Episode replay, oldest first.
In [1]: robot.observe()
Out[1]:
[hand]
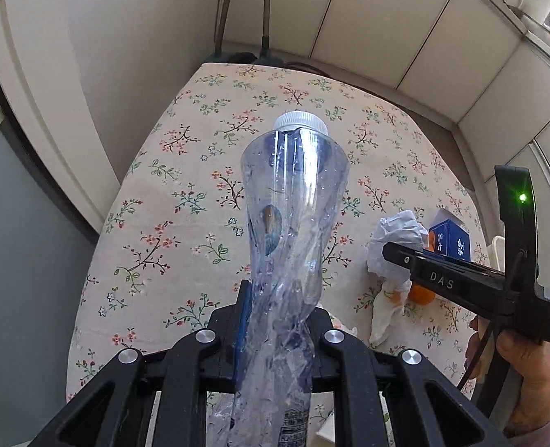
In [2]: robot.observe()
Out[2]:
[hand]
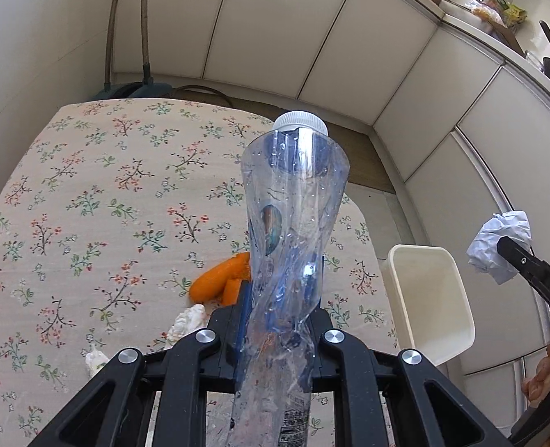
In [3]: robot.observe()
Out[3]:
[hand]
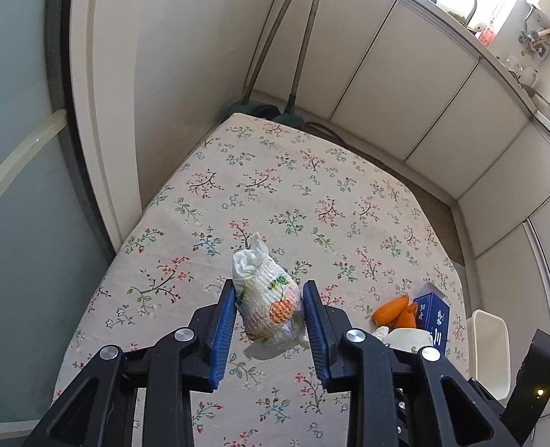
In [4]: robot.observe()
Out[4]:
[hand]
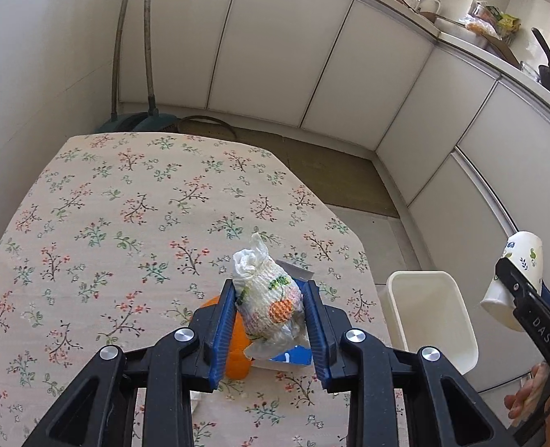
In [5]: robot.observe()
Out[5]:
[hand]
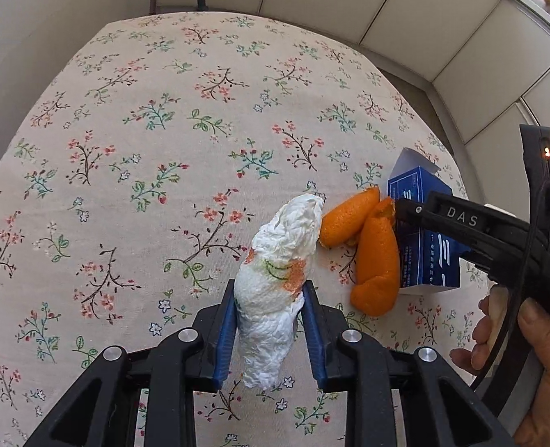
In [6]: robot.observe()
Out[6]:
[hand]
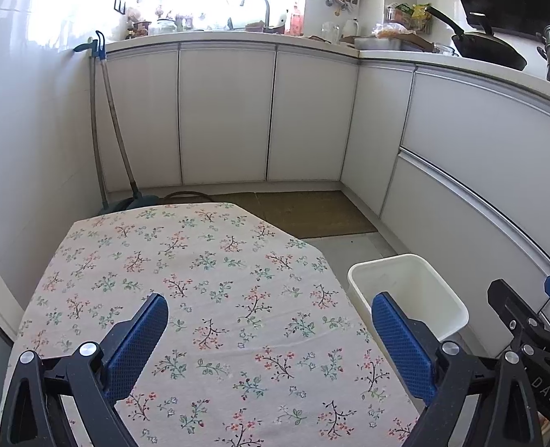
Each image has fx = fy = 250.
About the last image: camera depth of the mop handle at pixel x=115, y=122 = 72.5 centimetres
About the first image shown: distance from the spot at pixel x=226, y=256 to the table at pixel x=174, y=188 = 10.4 centimetres
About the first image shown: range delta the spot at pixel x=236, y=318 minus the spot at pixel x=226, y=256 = -17.7 centimetres
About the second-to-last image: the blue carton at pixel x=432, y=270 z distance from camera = 17.1 centimetres
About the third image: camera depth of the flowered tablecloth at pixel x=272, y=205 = 38.8 centimetres
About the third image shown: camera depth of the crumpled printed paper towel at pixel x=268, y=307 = 10.5 centimetres
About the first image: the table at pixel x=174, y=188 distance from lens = 28.2 centimetres
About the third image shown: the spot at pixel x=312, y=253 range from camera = 36.4 centimetres
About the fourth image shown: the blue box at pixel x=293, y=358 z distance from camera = 23.6 centimetres
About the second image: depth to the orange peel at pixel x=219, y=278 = 25.8 centimetres
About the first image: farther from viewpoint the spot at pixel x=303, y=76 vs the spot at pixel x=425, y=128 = the spot at pixel x=425, y=128
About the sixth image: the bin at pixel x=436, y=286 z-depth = 48.1 centimetres
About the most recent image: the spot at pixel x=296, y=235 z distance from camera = 103.1 centimetres
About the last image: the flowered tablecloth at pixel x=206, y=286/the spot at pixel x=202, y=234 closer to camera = the flowered tablecloth at pixel x=206, y=286
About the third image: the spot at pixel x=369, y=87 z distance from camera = 86.1 centimetres
